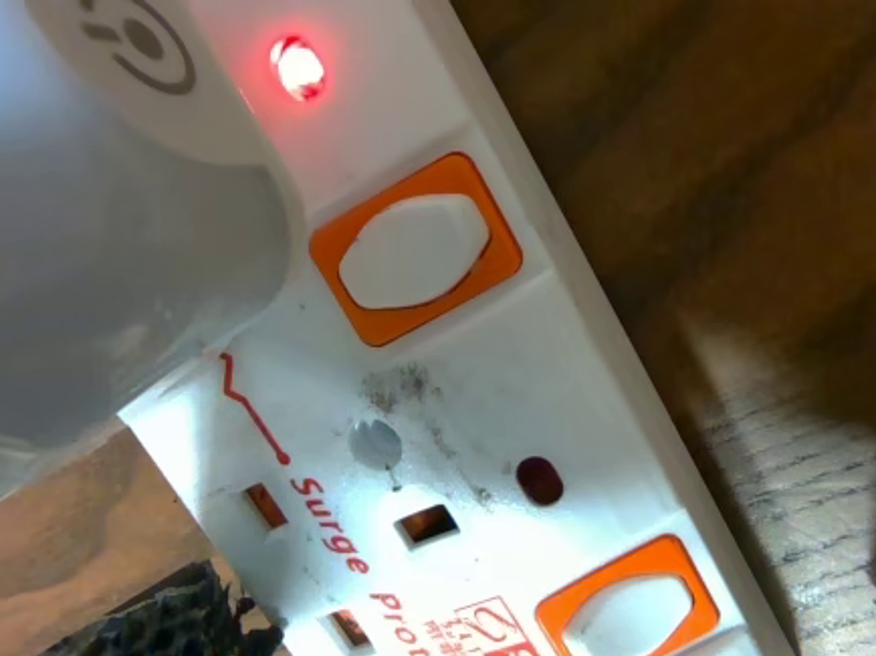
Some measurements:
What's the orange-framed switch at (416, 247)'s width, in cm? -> 2.1 cm
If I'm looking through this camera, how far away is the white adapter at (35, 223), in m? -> 0.045 m
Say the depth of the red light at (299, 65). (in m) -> 0.069 m
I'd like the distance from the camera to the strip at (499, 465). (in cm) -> 7.9 cm
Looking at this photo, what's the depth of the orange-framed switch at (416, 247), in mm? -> 74 mm
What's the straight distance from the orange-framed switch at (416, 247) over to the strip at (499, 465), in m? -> 0.027 m
